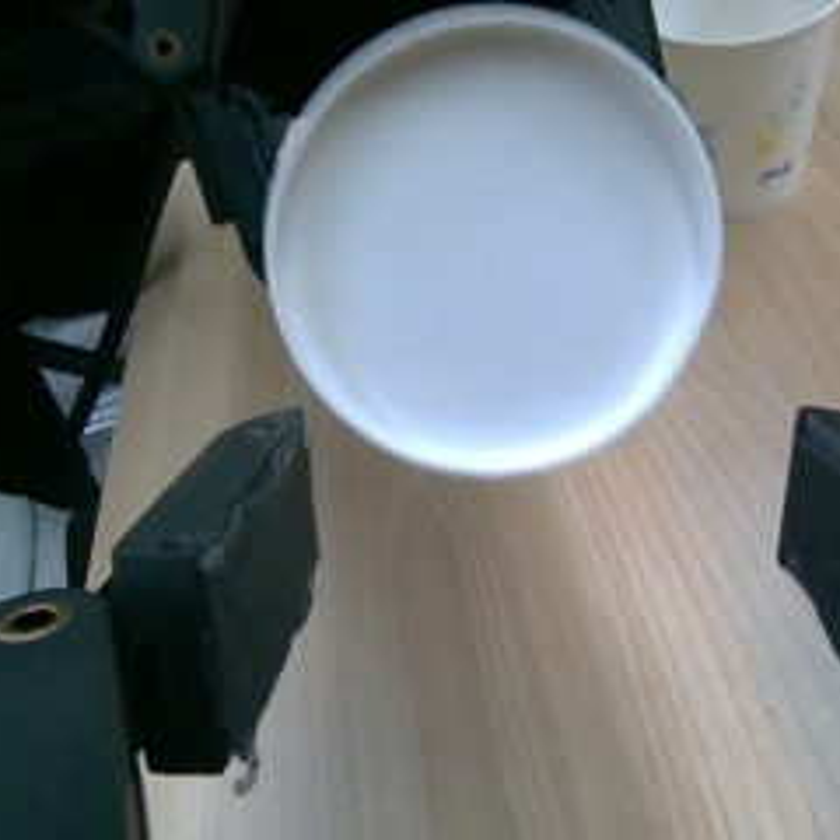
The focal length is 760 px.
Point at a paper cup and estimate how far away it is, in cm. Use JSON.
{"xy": [491, 225], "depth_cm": 12.5}
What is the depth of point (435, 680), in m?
0.221
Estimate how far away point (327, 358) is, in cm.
12.7
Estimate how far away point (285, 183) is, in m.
0.120
